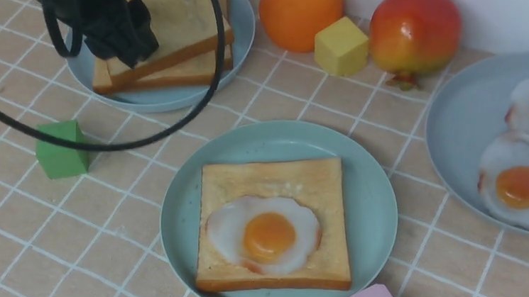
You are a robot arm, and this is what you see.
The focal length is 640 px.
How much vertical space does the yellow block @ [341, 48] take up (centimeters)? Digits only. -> 3.6
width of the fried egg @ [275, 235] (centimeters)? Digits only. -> 8.8
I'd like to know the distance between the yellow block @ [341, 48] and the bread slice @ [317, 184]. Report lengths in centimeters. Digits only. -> 14.0
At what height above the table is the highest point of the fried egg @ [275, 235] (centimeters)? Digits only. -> 3.7
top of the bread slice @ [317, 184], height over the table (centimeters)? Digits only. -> 2.1
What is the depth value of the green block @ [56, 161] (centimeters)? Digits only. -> 55.7
